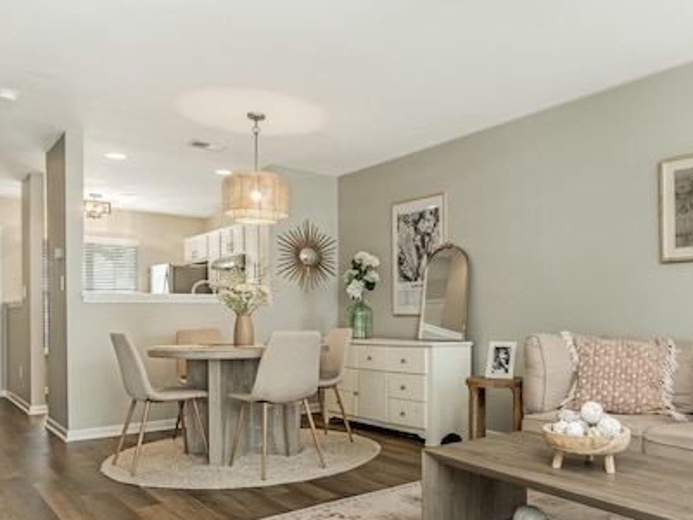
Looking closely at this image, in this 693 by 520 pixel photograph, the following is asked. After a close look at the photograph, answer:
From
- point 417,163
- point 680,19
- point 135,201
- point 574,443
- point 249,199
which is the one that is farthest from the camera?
point 135,201

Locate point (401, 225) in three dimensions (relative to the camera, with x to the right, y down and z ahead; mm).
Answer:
(504, -298, 5523)

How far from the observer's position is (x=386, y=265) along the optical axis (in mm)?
5668

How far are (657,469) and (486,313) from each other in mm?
2782

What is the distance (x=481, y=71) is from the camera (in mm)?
3717

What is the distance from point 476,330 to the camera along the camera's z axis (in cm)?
470

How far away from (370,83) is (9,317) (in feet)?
18.6

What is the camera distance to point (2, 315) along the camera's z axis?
7.77 m

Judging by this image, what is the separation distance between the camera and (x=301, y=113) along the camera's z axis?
4526 millimetres

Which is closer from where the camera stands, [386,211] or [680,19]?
[680,19]

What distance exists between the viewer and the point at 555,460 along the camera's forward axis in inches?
76.7

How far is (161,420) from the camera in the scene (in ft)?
17.9

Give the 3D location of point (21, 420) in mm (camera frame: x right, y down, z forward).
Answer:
(-2955, 1500, 6004)

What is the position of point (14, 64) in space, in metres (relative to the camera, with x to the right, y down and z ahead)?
(-1.82, -1.07, 3.85)

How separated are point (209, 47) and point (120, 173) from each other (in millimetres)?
3558

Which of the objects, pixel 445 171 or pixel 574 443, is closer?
pixel 574 443

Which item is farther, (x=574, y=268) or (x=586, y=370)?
(x=574, y=268)

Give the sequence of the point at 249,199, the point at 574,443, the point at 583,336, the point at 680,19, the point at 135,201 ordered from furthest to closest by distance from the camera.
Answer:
the point at 135,201, the point at 249,199, the point at 583,336, the point at 680,19, the point at 574,443

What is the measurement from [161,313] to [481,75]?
3.43m

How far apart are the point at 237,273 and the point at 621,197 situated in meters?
2.63

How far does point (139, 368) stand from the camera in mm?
3840

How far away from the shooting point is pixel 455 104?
14.1ft

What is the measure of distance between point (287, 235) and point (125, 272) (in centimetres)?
375
